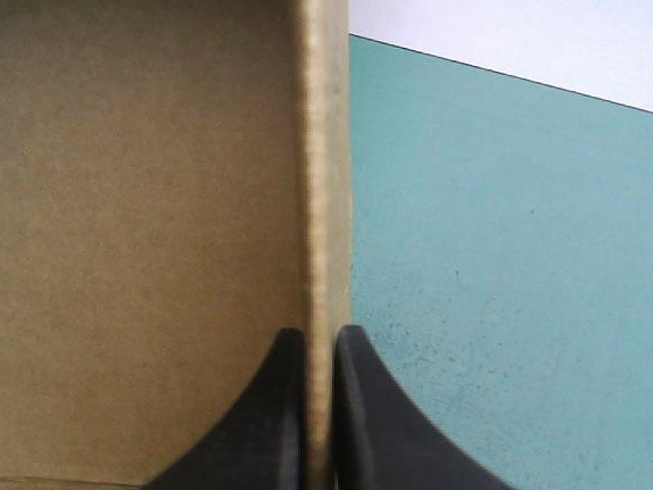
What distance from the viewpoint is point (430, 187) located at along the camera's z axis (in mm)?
493

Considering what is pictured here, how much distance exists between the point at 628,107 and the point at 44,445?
542 mm

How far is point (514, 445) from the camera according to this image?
409 millimetres

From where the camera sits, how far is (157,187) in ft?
0.576

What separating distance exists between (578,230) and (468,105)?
0.152 metres

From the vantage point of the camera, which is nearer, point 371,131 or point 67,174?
point 67,174

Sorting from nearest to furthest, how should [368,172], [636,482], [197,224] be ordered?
1. [197,224]
2. [636,482]
3. [368,172]

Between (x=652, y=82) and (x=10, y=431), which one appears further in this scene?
(x=652, y=82)

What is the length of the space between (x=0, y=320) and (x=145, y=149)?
8.1 centimetres

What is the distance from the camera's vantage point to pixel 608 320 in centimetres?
44.6

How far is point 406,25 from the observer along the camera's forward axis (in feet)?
1.856

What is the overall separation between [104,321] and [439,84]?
436 mm

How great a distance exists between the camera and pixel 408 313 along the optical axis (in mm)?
446

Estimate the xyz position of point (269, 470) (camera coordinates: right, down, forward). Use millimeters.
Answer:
(-7, 28, 70)

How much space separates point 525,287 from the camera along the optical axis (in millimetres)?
457

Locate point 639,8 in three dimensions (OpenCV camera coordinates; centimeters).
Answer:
(30.0, -22.7, 54.1)

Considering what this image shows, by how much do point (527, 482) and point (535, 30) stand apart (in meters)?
0.410

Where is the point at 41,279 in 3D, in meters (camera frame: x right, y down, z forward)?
(-0.095, 0.011, 0.188)

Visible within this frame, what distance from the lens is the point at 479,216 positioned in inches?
18.98

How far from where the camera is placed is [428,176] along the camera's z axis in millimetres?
497

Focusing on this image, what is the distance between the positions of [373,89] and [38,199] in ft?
1.329

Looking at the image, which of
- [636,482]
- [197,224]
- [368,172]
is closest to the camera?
[197,224]

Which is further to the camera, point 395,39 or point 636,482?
point 395,39
